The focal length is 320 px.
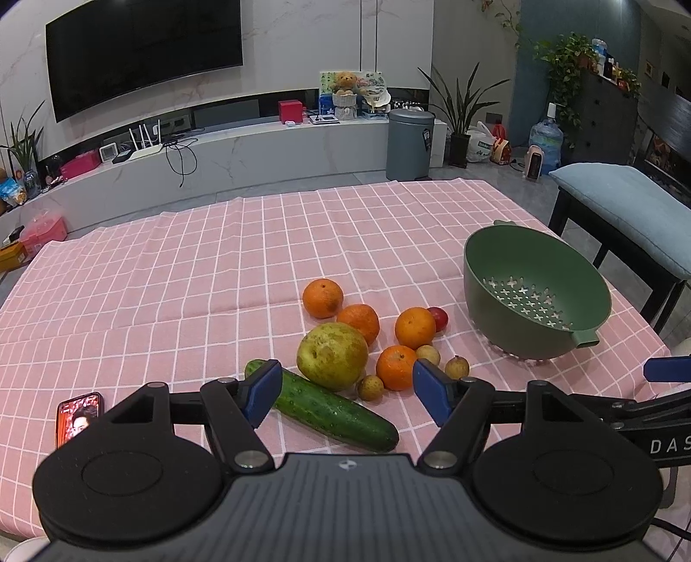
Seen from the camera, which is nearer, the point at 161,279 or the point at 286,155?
the point at 161,279

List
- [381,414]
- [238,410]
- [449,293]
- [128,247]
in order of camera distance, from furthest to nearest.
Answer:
1. [128,247]
2. [449,293]
3. [381,414]
4. [238,410]

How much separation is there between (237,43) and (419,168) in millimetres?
1246

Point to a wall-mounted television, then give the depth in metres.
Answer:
(143, 52), 1.129 metres

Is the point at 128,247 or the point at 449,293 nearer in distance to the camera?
the point at 449,293

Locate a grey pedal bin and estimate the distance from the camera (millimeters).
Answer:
(409, 145), 1564 millimeters

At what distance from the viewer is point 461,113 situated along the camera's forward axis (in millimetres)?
1793

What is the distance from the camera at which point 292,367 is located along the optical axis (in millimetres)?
326

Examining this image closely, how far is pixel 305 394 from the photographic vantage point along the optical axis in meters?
0.262

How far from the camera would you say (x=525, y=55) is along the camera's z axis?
5.595 ft

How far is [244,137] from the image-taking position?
1518 mm

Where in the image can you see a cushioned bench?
(626, 208)

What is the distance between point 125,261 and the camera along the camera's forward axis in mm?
479

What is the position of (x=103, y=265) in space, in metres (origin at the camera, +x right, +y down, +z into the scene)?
(-0.451, -0.043, 0.471)

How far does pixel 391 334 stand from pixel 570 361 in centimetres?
22.9

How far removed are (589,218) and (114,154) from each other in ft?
7.573

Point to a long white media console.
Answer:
(259,147)

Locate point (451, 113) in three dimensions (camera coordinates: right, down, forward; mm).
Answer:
(685, -1149, 1816)

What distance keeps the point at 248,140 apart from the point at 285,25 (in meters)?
0.746

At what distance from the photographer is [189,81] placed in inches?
55.51

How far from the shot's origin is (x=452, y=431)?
0.071 m
